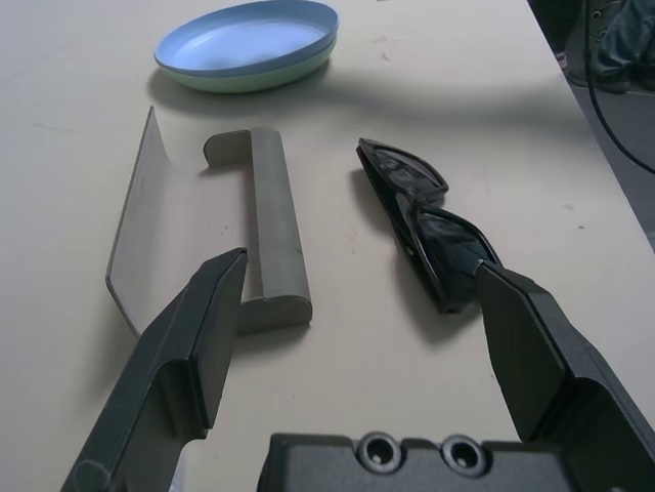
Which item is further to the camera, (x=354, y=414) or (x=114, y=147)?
(x=114, y=147)

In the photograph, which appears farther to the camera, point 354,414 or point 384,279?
point 384,279

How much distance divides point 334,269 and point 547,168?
17.6 centimetres

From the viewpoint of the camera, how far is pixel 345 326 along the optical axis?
20.8cm

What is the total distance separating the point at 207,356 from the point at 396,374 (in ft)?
0.402

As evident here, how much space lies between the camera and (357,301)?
0.218 metres

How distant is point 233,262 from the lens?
0.364 ft

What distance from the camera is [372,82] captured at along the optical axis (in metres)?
0.395

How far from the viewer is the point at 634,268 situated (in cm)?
22.1

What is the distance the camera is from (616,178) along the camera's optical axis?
0.905ft

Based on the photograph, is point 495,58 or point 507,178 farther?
point 495,58

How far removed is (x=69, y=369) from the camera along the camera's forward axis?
19.9 cm

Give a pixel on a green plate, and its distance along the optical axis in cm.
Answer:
[261,80], 37.2 cm

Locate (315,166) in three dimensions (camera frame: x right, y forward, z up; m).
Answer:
(-0.009, 0.305, 0.061)

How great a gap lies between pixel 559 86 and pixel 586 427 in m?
0.379

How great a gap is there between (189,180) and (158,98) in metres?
0.151

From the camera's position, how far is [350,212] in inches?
10.51

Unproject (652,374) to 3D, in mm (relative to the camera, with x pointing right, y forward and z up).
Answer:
(146, 180, -57)
